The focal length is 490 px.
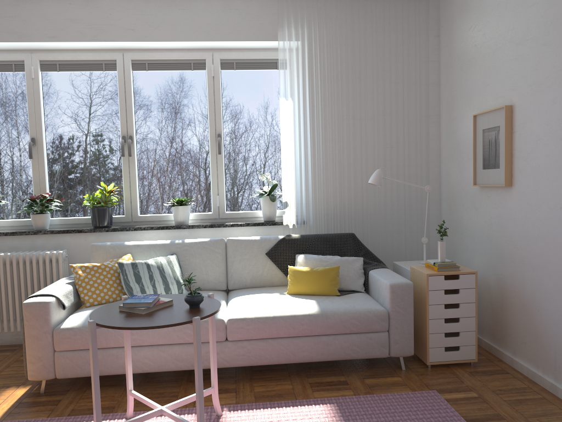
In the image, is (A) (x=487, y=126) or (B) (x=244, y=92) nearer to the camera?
(A) (x=487, y=126)

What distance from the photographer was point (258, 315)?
3.09m

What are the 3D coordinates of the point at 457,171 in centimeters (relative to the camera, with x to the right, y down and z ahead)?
(144, -39, 396)

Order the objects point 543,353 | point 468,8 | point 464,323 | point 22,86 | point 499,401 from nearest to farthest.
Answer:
point 499,401, point 543,353, point 464,323, point 468,8, point 22,86

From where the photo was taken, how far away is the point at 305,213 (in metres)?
4.11

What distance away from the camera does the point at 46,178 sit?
4189mm

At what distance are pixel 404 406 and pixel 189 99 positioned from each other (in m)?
3.02

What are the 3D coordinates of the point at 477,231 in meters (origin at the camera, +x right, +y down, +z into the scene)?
(1.48, 0.09, 3.67)

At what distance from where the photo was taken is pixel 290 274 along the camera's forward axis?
3516mm

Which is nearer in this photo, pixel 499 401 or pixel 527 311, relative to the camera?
pixel 499 401

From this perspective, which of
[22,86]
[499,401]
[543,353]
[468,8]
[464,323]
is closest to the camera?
[499,401]

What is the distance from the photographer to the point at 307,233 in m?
4.15

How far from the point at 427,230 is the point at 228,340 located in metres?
2.08

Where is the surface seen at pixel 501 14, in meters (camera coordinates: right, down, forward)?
(1.47, -1.36, 3.23)

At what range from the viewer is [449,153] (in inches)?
161

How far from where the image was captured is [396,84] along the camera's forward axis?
410cm

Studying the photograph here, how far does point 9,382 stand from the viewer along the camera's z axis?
3.23 m

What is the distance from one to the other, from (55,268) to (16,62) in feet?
5.91

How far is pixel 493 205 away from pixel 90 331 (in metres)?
2.73

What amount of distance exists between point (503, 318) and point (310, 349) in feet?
4.51

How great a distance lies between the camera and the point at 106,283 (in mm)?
3423

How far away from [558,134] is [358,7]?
2.04 m

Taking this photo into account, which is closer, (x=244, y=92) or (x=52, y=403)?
(x=52, y=403)
